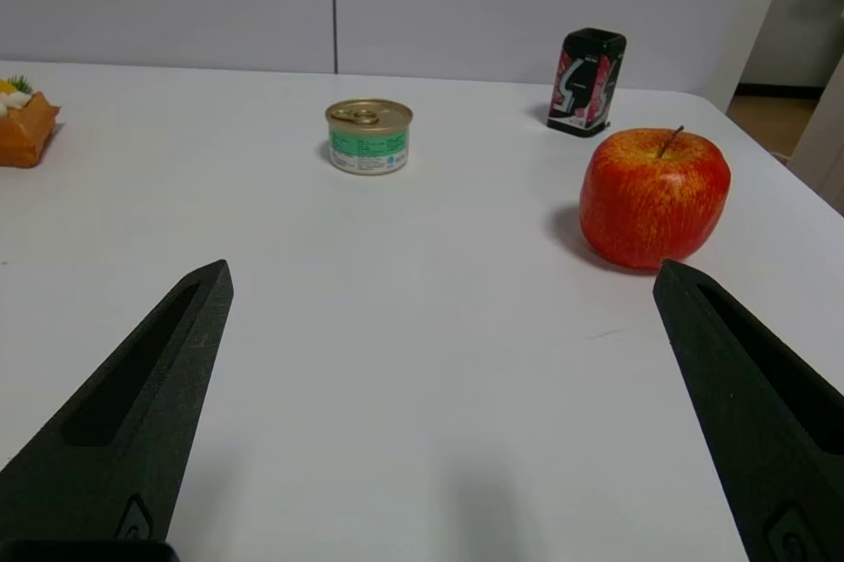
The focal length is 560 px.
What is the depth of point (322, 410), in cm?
24.7
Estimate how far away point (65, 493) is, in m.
0.066
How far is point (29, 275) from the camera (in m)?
0.318
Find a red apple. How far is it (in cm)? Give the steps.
Position in the image: (654, 198)
Endpoints: (628, 268), (675, 129)
Apparent size = sqrt((675 - 628)**2 + (268 - 129)**2) = 147 px
Physical size ~ 8.0 cm
Depth = focal length * physical size / apparent size = 560 * 8.0 / 147 = 30.5 cm
